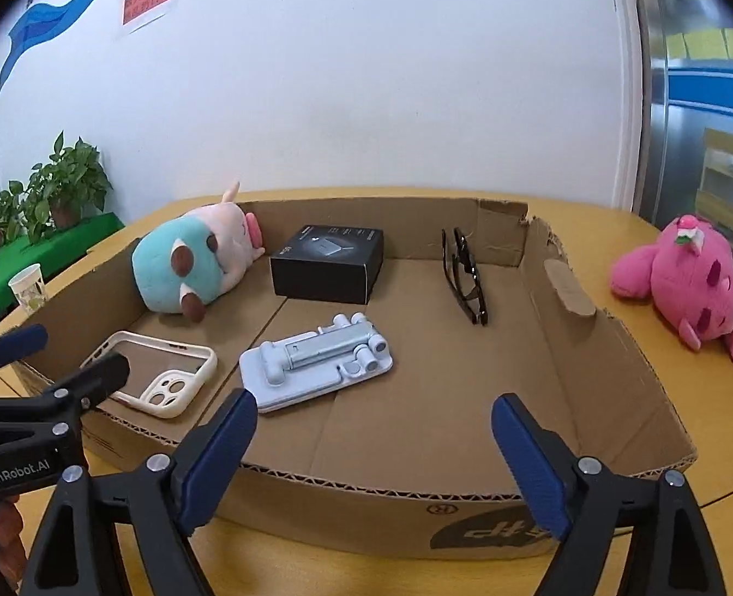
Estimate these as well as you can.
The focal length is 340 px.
closest to cam between the cardboard box seen at 617,353 and pixel 485,105? Tell me briefly.
=> I'd say the cardboard box seen at 617,353.
Given pixel 377,581 and pixel 285,48, return the one farther from the camera. Tell me briefly.
=> Pixel 285,48, I'd say.
Out of pixel 442,385 and pixel 317,211, which one is the farther away? Tell me briefly.
=> That's pixel 317,211.
From this vantage point, how far off is pixel 130,395 (m)? No need to be exact. Tell me briefly.
=> It's roughly 0.22 m from the lens.
Could you work out the distance between the cardboard box seen at 617,353 and pixel 317,211 (m)? No need to be exact. Tell me briefly.
=> 0.36 m or so.
Camera-to-pixel 350,186 range (m)? No need to be exact. Tell me briefly.
=> It's roughly 0.84 m from the lens.
How long would a straight line from pixel 377,581 to pixel 350,186 be (m)? No need to be exact. Tell me briefly.
=> About 0.84 m.
